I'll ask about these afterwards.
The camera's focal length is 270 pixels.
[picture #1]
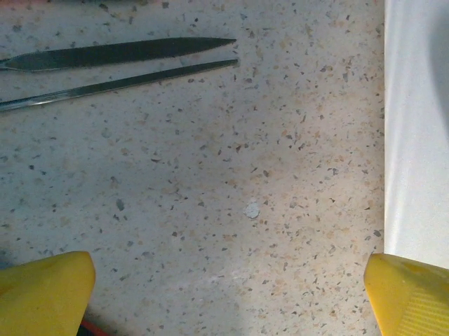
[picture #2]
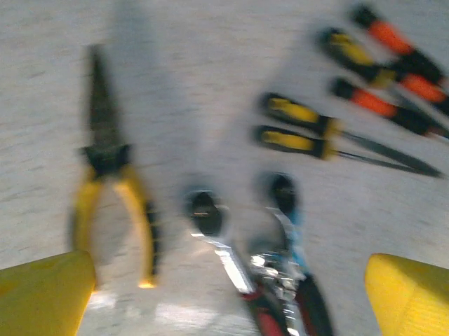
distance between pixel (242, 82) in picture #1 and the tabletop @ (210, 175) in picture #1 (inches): 2
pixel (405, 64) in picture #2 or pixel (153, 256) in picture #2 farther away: pixel (405, 64) in picture #2
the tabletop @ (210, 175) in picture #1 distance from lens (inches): 5
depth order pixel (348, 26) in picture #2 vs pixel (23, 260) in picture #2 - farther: pixel (348, 26) in picture #2
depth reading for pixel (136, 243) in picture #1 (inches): 5
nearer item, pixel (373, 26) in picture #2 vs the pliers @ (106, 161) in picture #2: pliers @ (106, 161) in picture #2
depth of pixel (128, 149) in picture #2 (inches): 7
